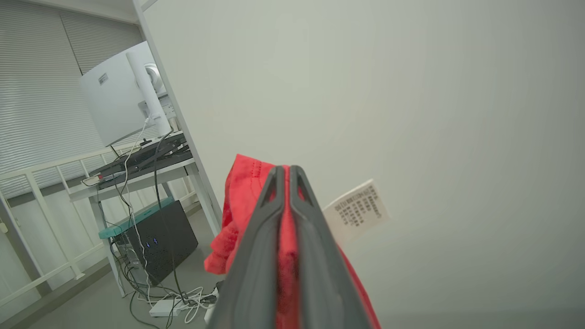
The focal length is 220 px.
what depth is the surface at 329,109 at
Give it in millimeters. Number only.
569
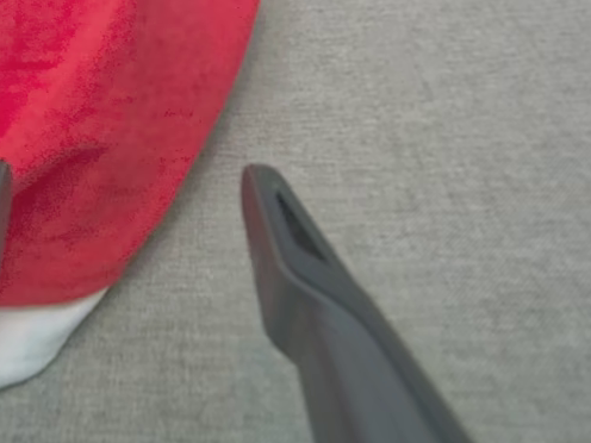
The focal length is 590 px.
what depth is the surface at 19,364 at
Give it in millimeters. Number only.
127
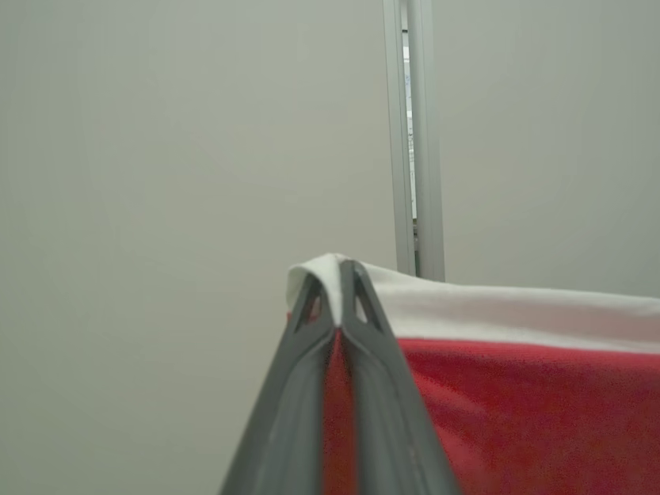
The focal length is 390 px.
what depth is the surface at 539,196 at
Give it in millimeters. Number only.
619
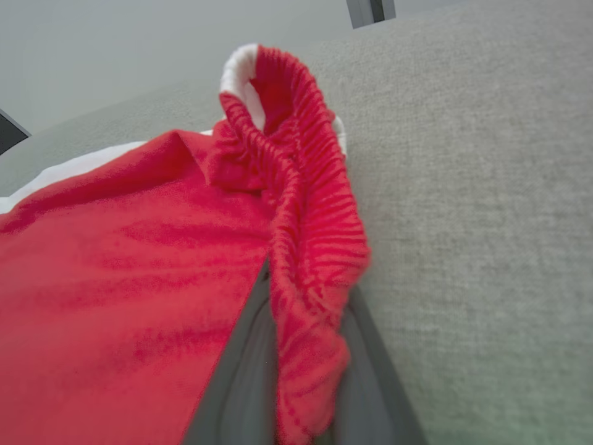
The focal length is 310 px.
what depth is the surface at 70,92 at
Give it in millimeters. Number only.
728
